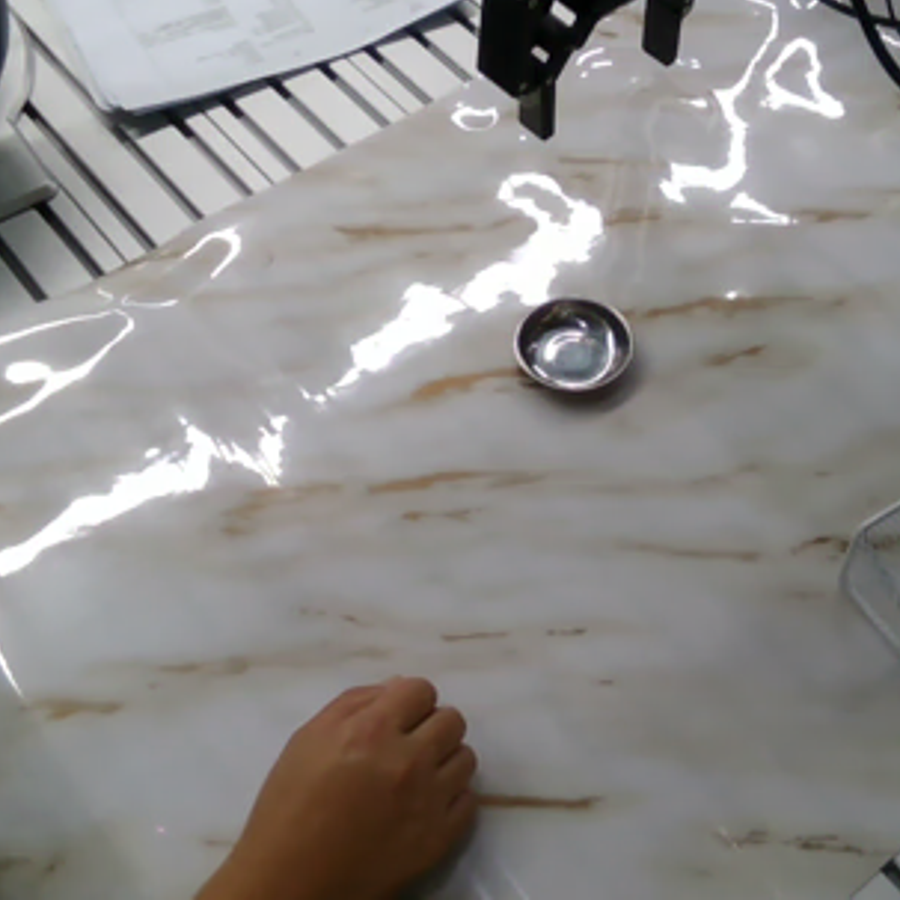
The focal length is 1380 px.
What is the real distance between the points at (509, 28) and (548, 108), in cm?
6.5
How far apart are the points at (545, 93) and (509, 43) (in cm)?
4.8
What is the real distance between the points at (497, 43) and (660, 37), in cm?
11.7
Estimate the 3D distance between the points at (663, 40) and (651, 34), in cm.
0.9
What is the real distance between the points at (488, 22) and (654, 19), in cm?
12.5
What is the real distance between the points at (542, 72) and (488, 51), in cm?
2.8
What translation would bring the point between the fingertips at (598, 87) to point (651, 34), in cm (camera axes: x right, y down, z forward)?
3.0, -3.2, 1.1
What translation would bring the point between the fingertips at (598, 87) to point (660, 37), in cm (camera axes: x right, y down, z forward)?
3.4, -2.9, 0.7
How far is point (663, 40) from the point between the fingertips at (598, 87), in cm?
4.5
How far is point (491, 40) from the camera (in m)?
0.672
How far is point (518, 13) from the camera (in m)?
0.642
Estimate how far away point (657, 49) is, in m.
0.761
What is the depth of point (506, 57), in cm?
66.3
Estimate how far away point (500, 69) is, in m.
0.674
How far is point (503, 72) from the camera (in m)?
0.673
